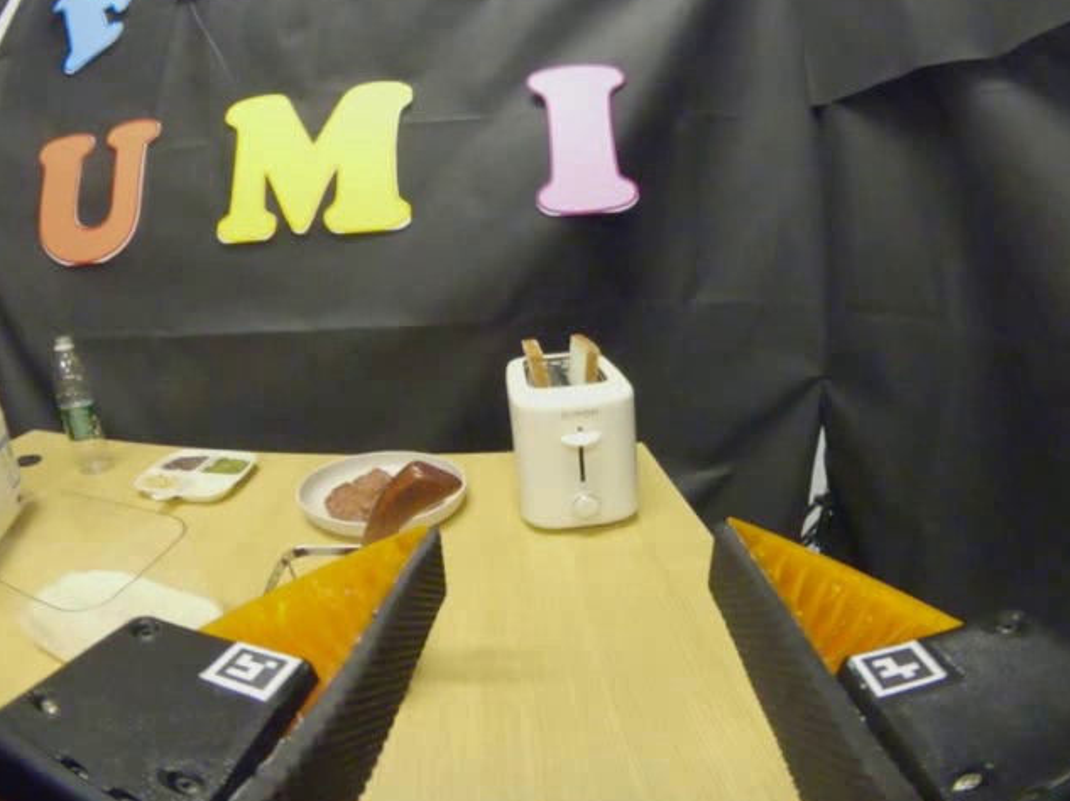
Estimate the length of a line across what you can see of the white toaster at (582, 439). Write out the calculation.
True span ≈ 11.7 cm
Edges: (515, 444), (635, 436)
Span in pixels = √((635 − 515)² + (444 − 436)²) = 120 px
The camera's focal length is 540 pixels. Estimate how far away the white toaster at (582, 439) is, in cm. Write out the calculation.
Distance from the camera = focal length × true span ÷ span in pixels = 540 × 11.7 ÷ 120 = 52.6 cm
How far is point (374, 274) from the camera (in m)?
0.826
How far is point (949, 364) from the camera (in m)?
0.630
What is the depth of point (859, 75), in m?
0.709
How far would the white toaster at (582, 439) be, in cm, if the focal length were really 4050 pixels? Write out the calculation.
Distance from the camera = focal length × true span ÷ span in pixels = 4050 × 11.7 ÷ 120 = 394.9 cm
